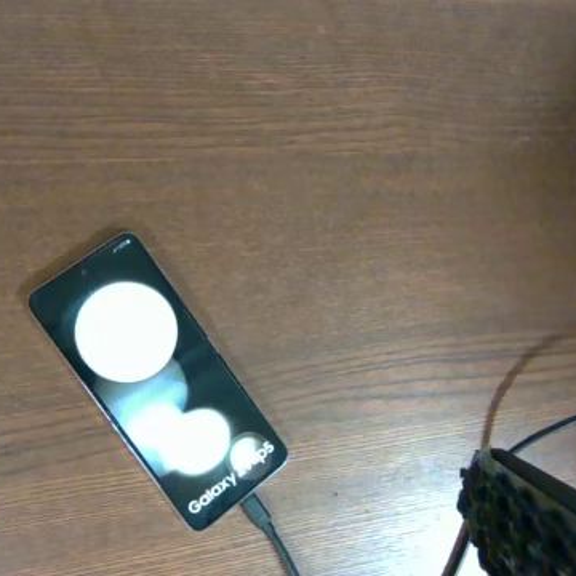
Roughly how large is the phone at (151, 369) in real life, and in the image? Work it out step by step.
Physical span ≈ 16.2 cm
Edge pixels: (77, 264), (242, 498)
Span in the image = √((242 − 77)² + (498 − 264)²) = 286 px
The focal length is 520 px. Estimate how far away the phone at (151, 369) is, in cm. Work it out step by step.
Depth = focal length × physical span / span in the image = 520 × 16.2 / 286 = 29.5 cm
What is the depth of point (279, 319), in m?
0.318
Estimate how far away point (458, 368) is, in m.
0.342
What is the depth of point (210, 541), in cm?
29.9
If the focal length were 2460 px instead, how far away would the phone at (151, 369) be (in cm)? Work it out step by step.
Depth = focal length × physical span / span in the image = 2460 × 16.2 / 286 = 139.3 cm
